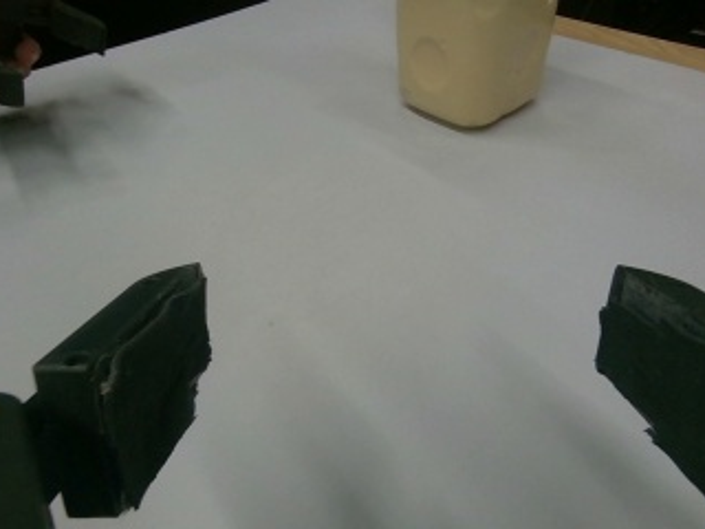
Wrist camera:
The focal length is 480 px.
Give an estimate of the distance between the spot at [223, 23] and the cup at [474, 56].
0.367 metres
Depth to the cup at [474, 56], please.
0.283 metres
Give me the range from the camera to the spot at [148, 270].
0.253 metres
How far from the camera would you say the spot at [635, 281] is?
0.083 metres
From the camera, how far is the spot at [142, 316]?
0.071 metres
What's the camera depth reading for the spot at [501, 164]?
0.293 metres
